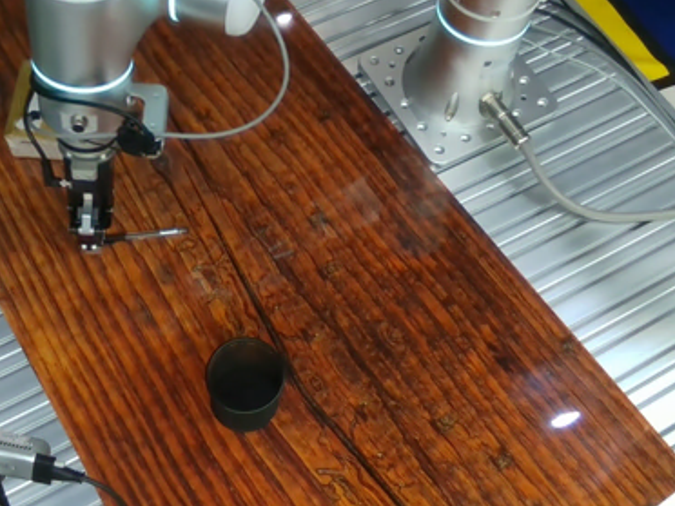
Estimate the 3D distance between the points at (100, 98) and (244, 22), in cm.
16.4
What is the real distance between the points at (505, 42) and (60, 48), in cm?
58.6
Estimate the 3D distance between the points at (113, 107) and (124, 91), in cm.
2.0
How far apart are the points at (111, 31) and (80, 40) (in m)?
0.03
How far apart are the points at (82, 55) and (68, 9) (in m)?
0.05
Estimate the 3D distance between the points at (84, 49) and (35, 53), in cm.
6.4
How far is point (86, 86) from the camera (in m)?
0.82
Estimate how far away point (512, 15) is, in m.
1.03
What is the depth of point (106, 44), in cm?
78.5
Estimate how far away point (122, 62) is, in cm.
82.4
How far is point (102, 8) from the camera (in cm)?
75.0
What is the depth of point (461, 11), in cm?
105.2
